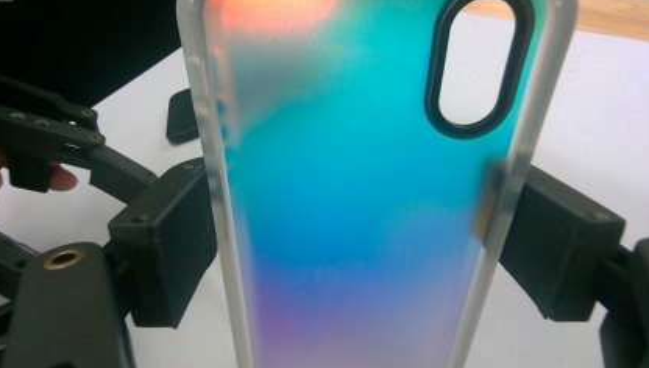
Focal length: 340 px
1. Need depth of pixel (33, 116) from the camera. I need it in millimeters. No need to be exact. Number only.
170
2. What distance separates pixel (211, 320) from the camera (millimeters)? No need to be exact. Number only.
212
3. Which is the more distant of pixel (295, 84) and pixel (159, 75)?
pixel (159, 75)
